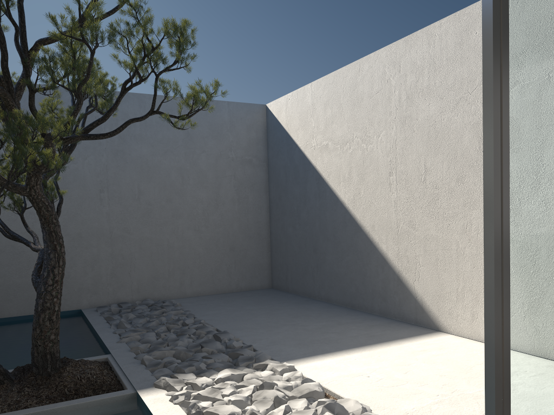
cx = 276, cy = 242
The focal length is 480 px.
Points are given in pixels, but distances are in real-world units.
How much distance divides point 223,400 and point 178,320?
2.26 m

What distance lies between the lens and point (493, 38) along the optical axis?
81cm

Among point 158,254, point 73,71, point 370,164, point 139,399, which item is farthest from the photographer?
point 158,254

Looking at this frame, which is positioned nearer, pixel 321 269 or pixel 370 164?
pixel 370 164

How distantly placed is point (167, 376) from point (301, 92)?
4.22 m

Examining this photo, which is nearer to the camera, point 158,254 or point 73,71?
point 73,71

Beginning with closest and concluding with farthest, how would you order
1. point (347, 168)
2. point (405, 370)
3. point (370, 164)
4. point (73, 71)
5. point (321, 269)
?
1. point (73, 71)
2. point (405, 370)
3. point (370, 164)
4. point (347, 168)
5. point (321, 269)

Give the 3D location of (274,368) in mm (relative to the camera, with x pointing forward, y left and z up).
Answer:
(3328, 17, -882)

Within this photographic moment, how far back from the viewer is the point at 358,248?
5.34 metres

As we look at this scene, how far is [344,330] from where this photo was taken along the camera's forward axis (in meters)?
4.48

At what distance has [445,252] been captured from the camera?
4247mm

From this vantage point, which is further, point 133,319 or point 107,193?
point 107,193

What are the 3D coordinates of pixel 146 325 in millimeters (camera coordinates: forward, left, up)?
(4902, 1333, -855)

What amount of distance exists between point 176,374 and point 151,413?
1.71 feet

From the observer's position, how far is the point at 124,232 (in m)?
6.23

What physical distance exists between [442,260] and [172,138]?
396 cm

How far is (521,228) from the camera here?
0.88 m

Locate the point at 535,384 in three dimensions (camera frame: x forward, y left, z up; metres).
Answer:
(0.92, -0.49, -0.27)

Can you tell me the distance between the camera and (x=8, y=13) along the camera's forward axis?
2.54 meters

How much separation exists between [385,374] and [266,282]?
4099mm

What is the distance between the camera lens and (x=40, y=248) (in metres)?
3.33

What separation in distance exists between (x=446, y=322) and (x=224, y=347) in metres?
1.98

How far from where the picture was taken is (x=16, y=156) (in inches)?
94.4
